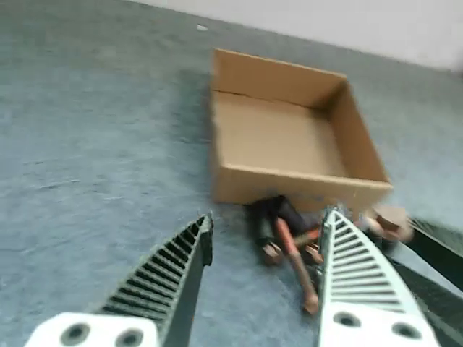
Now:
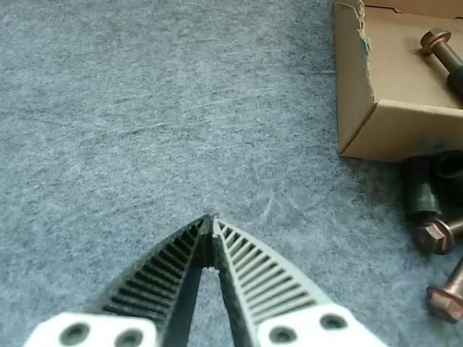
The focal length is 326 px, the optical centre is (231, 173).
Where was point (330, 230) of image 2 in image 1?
hidden
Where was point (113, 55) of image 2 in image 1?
[31, 125]
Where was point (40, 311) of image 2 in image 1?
out of view
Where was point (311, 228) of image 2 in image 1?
hidden
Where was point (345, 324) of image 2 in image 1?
on the gripper
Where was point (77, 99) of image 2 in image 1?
out of view
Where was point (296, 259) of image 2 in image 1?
hidden
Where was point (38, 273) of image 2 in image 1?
out of view
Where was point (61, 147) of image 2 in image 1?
out of view
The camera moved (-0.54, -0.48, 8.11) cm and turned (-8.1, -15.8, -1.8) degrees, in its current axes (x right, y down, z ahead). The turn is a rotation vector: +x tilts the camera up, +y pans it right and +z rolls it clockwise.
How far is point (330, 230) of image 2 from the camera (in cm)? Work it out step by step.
In image 1: hidden, so can't triangulate
Depth by eye ≈ 18.3 cm
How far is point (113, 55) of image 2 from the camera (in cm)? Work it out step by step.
In image 1: (31, 125)
Lens distortion: small
With the camera's turn undone = (31, 125) rotated by (8.1, 15.8, 1.8) degrees = (137, 80)
Disparity in y = 80 − 55 = 25 px
Pixels from centre = 80 − 173 = -93 px
Depth = (focal length × move down − pixels from centre × move ahead) / disparity = (326 × (-0.48) − (-93) × 8.11) / 25 = (-156.48 − (-754.23)) / 25 = 597.75 / 25 = 23.9 cm
